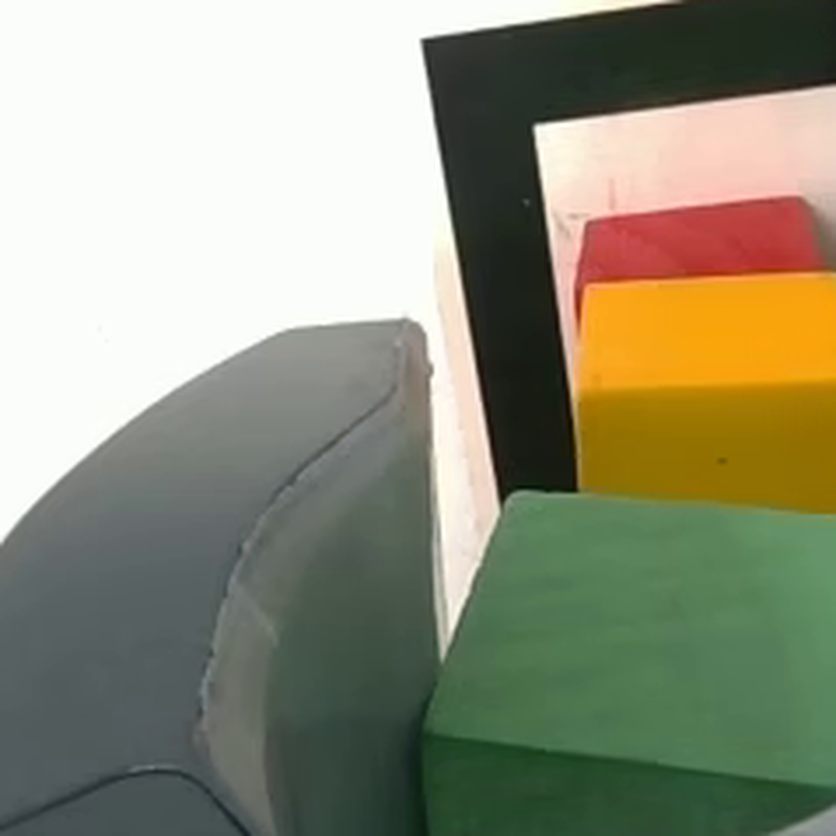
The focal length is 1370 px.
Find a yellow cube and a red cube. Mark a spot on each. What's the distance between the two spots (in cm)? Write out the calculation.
Yellow cube: pixel (725, 386), depth: about 18.8 cm
Red cube: pixel (732, 239), depth: about 24.1 cm
Gap in the image plane: about 3.1 cm
Depth gap = 24.1 - 18.8 = 5.3 cm
Straight-line distance = sqrt(gap in the image plane^2 + depth gap^2) = sqrt(3.1^2 + 5.3^2) = 6.1 cm
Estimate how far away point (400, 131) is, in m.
0.256
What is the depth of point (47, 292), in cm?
28.3
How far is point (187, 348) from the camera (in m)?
0.284
